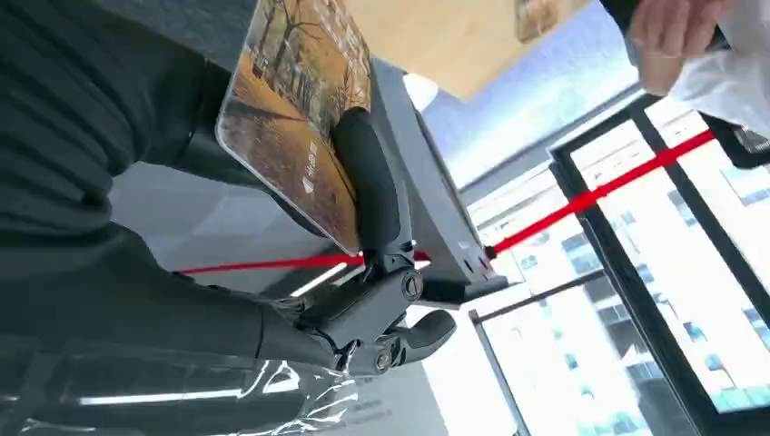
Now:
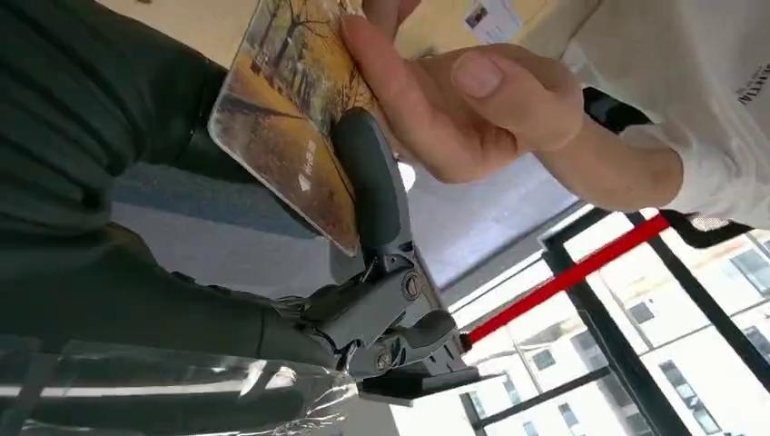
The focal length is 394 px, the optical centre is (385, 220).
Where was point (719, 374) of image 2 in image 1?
[702, 276]
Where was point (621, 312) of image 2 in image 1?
[621, 220]
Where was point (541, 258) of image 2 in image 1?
[548, 168]
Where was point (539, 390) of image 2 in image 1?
[535, 290]
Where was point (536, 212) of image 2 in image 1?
[549, 122]
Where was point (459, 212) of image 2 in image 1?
[476, 123]
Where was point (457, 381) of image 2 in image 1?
[492, 288]
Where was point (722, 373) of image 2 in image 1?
[705, 275]
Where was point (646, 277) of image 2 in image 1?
[649, 188]
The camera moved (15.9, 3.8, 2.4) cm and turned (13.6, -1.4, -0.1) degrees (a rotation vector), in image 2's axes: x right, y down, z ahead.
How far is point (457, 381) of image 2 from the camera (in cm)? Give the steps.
Same point in image 1: (492, 288)
Lens distortion: small
With the camera's turn undone = (492, 288) rotated by (-13.6, 1.4, 0.1) degrees = (511, 392)
Shift in x = 511 − 457 = 54 px
Pixels from centre = 511 − 385 = 126 px
Depth = (focal length × move right − pixels from centre × move ahead) ÷ shift = (394 × 15.9 − 126 × 2.4) ÷ 54 = (6264.6 − 302.4) ÷ 54 = 5962.2 ÷ 54 = 110.4 cm
